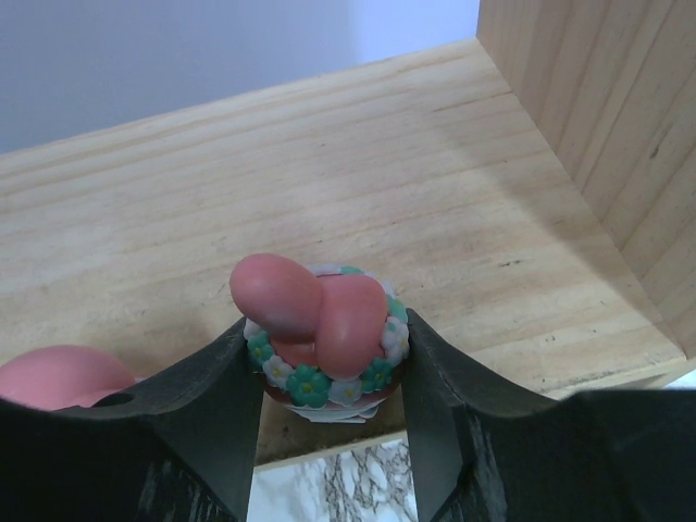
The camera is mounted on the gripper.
closest to cam between the point at [486, 187] and the point at [85, 394]?
[A] the point at [486, 187]
[B] the point at [85, 394]

B

Estimate depth: the point at [209, 444].
[A] 8.3 centimetres
[B] 4.6 centimetres

A

Compare the depth of the point at [336, 296] and the point at [306, 172]; which is closer to the camera?
[A] the point at [336, 296]
[B] the point at [306, 172]

A

The point at [201, 215] or the point at [402, 77], farther from camera?
[A] the point at [201, 215]
[B] the point at [402, 77]

B

Could you tell me how far apart the point at [306, 172] and the point at [402, 77] really are?
[A] 5.3 centimetres
[B] 8.2 centimetres
[C] 3.4 centimetres
[D] 12.6 centimetres

B

